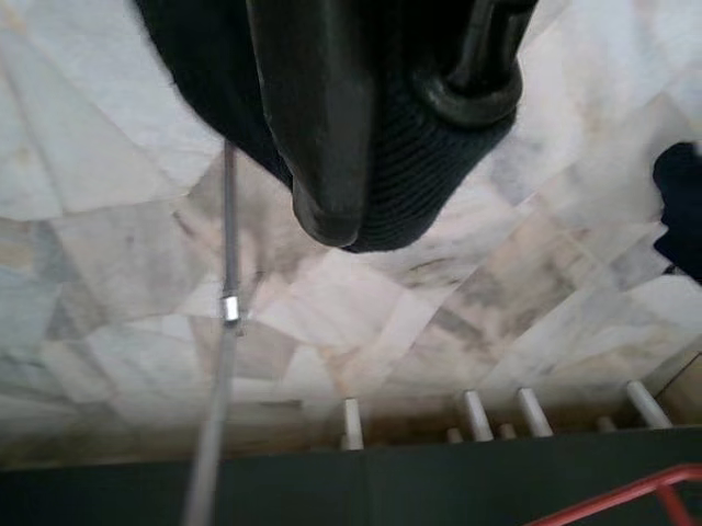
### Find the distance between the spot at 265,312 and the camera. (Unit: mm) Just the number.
1064

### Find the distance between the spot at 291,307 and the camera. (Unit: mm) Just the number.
1062

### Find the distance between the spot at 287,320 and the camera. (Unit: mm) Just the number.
1092

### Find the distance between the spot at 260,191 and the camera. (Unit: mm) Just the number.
845

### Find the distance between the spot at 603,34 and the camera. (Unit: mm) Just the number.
717

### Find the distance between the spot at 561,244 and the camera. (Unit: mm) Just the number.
1020

